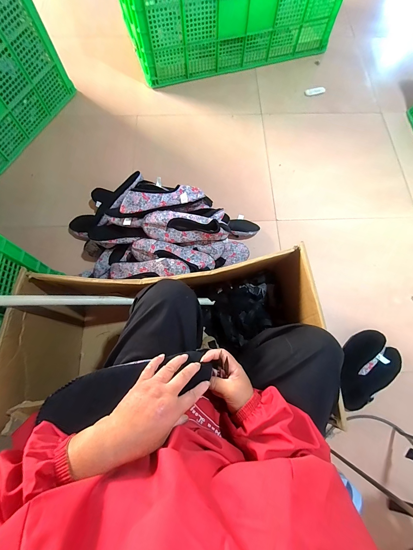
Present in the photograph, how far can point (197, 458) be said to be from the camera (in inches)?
14.38

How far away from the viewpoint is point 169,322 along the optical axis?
0.46 meters

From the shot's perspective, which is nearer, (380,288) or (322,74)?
(380,288)

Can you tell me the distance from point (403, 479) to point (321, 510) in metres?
0.69

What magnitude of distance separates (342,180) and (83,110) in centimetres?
124.5

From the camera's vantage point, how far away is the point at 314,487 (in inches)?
12.19

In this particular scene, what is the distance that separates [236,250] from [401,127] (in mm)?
1159

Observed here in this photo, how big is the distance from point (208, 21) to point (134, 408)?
1532 millimetres

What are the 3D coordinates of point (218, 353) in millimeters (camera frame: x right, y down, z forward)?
(22, 141, 449)

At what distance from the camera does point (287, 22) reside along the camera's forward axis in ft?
4.06

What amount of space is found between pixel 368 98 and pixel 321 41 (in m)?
0.40

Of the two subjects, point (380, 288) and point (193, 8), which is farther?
point (193, 8)

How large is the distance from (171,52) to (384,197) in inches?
46.21

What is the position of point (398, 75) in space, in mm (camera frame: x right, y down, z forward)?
(1074, -1107, 1380)

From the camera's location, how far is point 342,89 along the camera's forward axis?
132.4 cm

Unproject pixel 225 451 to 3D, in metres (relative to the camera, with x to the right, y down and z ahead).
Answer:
(0.030, 0.265, 0.374)

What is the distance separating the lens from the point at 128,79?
131.3 cm

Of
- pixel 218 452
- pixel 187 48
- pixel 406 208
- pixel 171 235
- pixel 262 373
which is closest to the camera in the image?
pixel 218 452

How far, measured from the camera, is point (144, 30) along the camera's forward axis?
1099mm

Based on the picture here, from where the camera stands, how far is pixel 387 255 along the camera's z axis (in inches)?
38.68

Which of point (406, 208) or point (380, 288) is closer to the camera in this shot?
point (380, 288)

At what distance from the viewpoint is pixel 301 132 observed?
1.22 meters

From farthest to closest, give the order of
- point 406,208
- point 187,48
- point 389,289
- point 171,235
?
point 187,48 → point 406,208 → point 389,289 → point 171,235
